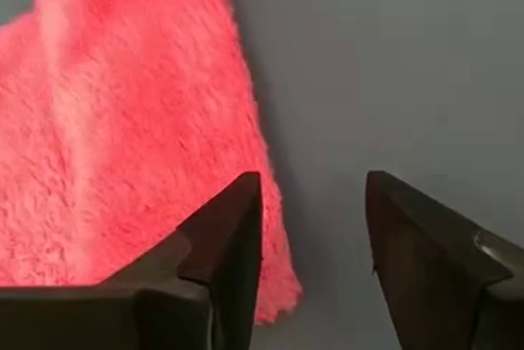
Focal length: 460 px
- How far should I advance the hand so its fingertips are level with the pink towel at (50, 146)?
A: 16 cm B: 9 cm C: 5 cm
- C
- How much do the fingers need to go left or right to get in line with the pink towel at (50, 146)?
A: left 9 cm B: right 9 cm
- A
